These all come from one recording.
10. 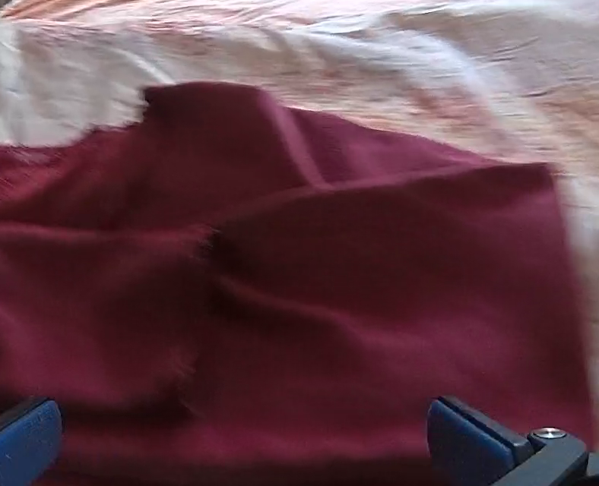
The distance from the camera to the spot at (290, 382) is 8.2 in.
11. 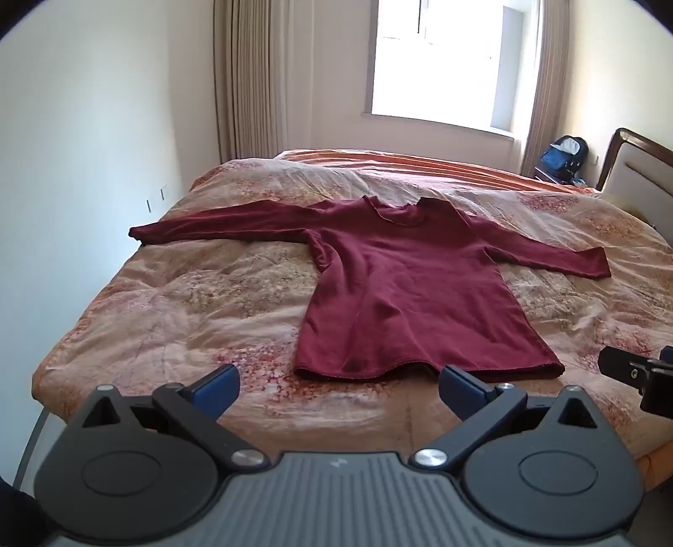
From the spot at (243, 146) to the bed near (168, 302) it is 101.1 in.
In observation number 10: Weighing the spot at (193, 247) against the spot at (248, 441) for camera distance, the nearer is the spot at (248, 441).
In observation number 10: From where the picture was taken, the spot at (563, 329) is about 8.1 in away.
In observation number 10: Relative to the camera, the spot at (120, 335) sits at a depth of 9.2 in.
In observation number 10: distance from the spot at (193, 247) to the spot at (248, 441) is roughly 3.8 in
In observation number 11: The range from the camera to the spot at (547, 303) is 19.8 in.
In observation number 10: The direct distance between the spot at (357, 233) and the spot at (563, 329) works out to 3.7 in.
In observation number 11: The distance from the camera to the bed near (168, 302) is 18.1 in.
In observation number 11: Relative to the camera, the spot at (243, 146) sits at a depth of 100.6 in.
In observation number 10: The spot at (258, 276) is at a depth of 9.5 in.
